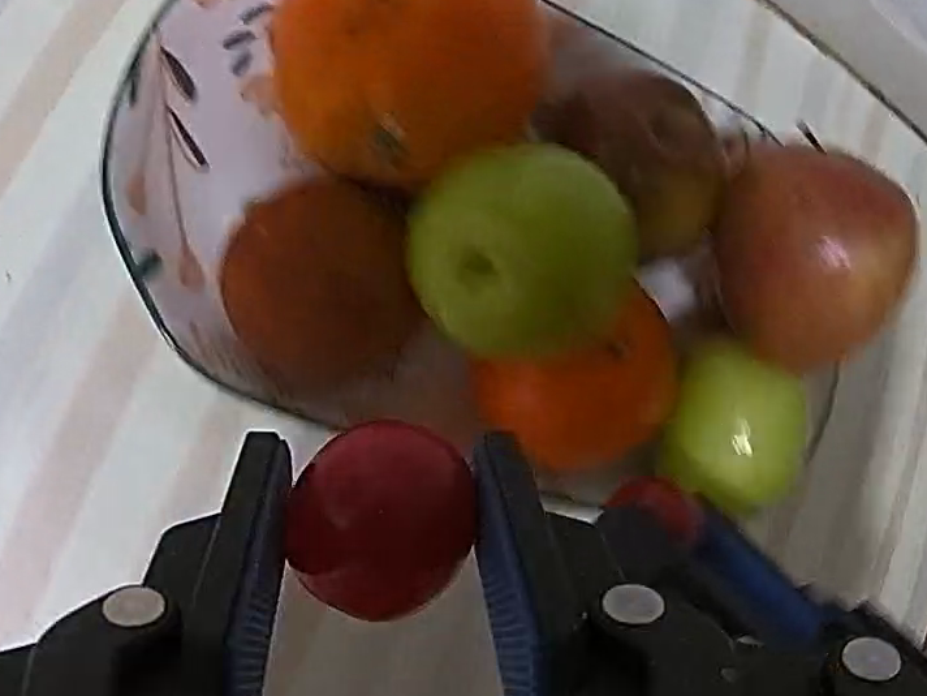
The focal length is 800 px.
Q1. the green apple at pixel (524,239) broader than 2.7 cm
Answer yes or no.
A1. Yes

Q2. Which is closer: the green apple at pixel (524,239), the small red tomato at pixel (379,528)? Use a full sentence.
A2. Between the green apple at pixel (524,239) and the small red tomato at pixel (379,528), the one that comes first in depth is the small red tomato.

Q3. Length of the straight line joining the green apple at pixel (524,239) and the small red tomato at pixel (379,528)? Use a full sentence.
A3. Measured point to point, the green apple at pixel (524,239) and the small red tomato at pixel (379,528) are 8.0 cm apart.

